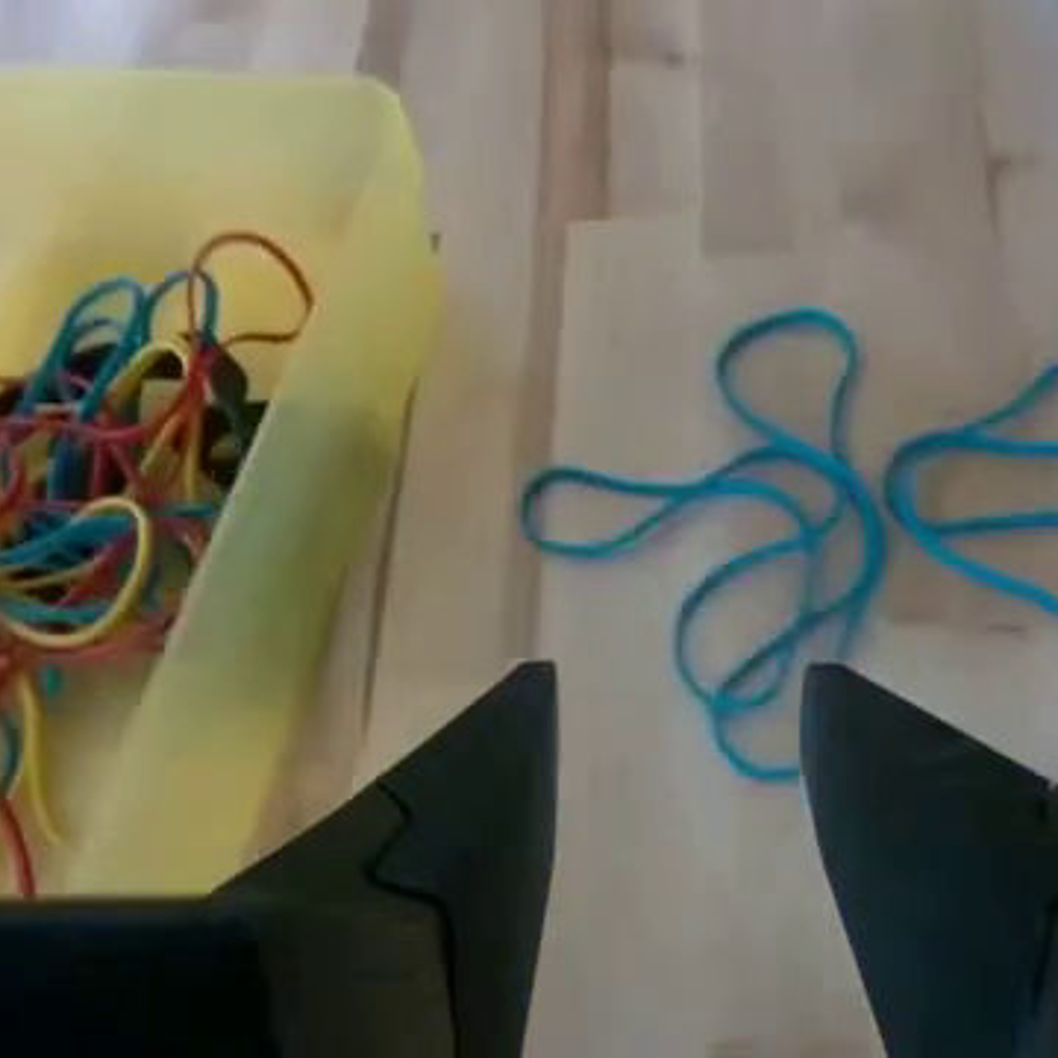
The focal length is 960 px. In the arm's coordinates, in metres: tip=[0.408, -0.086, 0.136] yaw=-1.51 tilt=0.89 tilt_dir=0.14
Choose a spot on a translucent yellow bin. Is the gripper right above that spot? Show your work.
Translucent yellow bin: pixel (4, 186)
Where the gripper would land: (696, 900)
Gap right in the picture ≈ -0.223 m
Gap up in the picture ≈ 0.230 m
Picture right, in the arm's axes = (cos(yaw), sin(yaw)) = (cos(-1.51), sin(-1.51)) = (0.061, -0.998)
Picture up, in the arm's axes = (-sin(yaw), cos(yaw)) = (0.998, 0.061)
Move = gap right · picture right + gap up · picture up = -0.223 · (0.061, -0.998) + 0.230 · (0.998, 0.061) = (0.216, 0.237) m
Target = tip + move = (0.408, -0.086) + (0.216, 0.237) = (0.624, 0.151) m
Distance to move = √(0.216² + 0.237²) = 0.321 m
Lined up (within 0.02 m)? 0.321 ≥ 0.02, so no
